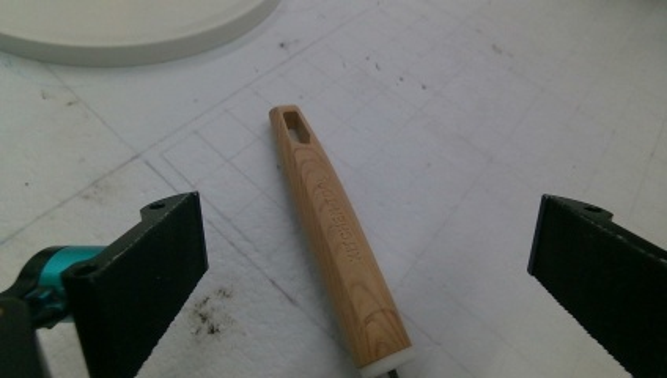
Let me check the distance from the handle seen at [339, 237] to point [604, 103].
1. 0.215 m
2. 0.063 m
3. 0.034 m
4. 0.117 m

1.

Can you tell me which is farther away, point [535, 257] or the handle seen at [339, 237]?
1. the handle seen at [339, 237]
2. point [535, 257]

1.

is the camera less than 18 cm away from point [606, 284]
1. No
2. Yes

2.

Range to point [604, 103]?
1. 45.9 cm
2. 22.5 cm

2.

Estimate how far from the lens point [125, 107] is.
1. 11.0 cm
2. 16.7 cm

2.

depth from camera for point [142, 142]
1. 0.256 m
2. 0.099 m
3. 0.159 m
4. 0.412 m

3.

